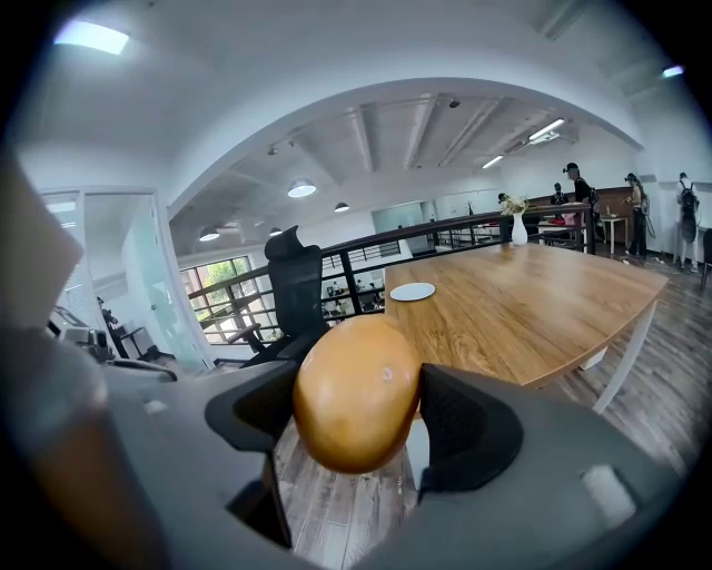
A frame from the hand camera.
Operator: At which pixel can you see the golden-brown bun, and how far away, in centimetres?
Robot: (x=356, y=392), 7 centimetres
Operator: Depth to point (x=473, y=285), please. A rough figure will do. Tell me briefly.
Robot: 49 centimetres.
Operator: What distance separates point (x=366, y=346) from the camera? A rough figure will do. Tell me briefly.
Robot: It's about 8 centimetres away.
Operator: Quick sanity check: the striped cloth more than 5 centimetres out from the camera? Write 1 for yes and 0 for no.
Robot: I don't see any striped cloth in this image.
